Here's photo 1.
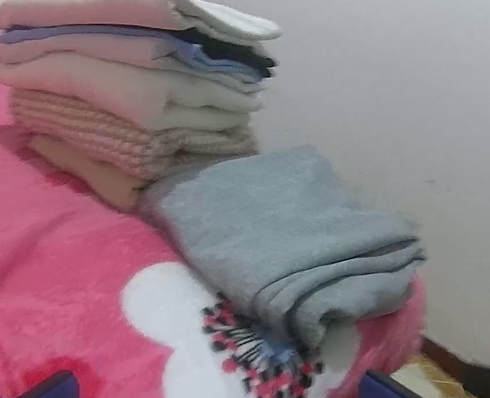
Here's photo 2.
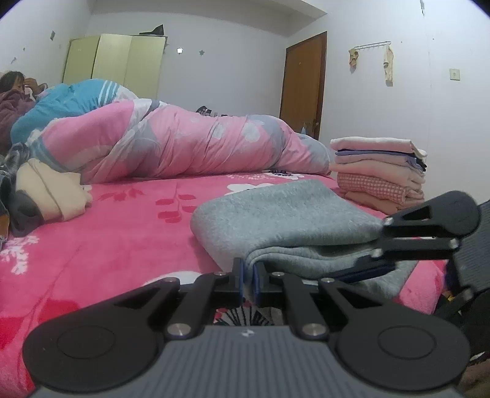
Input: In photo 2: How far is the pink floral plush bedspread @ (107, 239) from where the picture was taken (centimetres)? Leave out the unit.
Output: 30.1
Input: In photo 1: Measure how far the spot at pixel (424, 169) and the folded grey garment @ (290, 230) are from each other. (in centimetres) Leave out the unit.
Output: 89.8
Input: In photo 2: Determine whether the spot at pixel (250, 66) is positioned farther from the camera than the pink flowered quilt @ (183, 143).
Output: yes
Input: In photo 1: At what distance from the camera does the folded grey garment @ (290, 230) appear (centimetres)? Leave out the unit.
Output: 40.0
